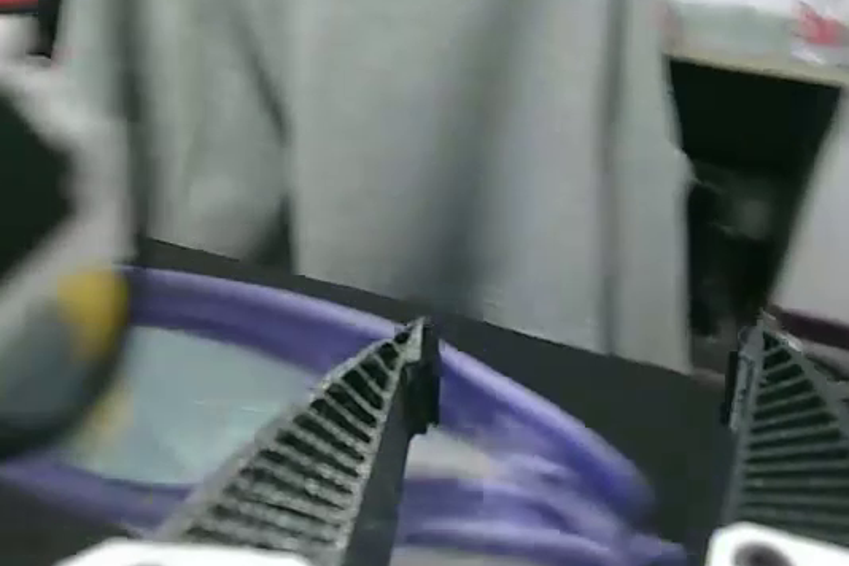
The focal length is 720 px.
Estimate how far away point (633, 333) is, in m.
0.593
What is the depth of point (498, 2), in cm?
49.6
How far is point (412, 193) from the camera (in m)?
0.562
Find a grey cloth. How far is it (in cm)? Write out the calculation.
Location: (479, 161)
Edges: (152, 85), (679, 152)
Apparent size = sqrt((679 - 152)^2 + (152 - 85)^2) = 531 px
Actual size ≈ 41.2 cm
Distance = focal length * actual size / apparent size = 720 * 41.2 / 531 = 55.9 cm
